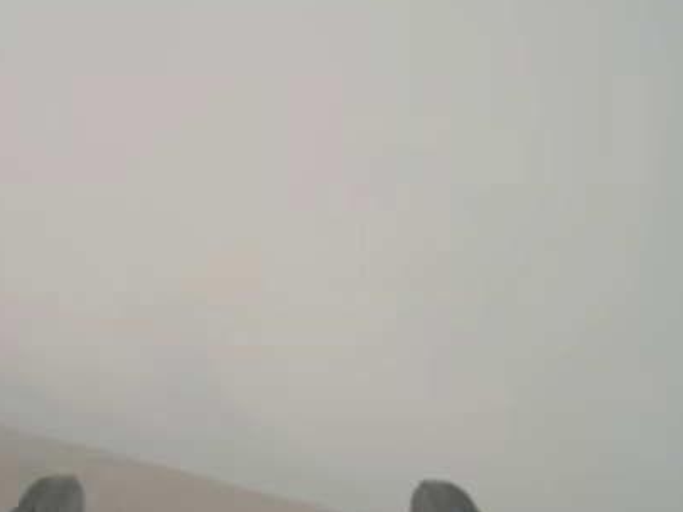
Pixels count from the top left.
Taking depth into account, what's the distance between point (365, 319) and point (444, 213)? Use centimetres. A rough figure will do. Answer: 8 cm
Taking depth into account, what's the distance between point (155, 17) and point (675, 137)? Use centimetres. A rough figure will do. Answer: 30 cm
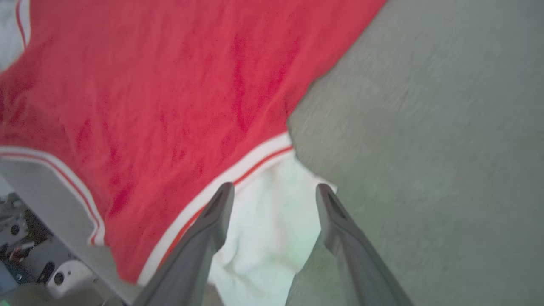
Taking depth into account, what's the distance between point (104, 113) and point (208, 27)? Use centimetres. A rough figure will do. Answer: 13 cm
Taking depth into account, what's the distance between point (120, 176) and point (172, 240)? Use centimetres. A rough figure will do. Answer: 8 cm
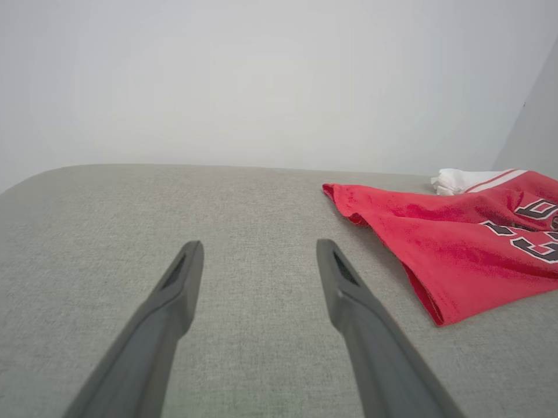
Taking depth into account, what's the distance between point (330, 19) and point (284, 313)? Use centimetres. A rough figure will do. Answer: 52 cm
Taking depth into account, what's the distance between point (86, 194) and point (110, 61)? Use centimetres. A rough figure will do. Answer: 30 cm
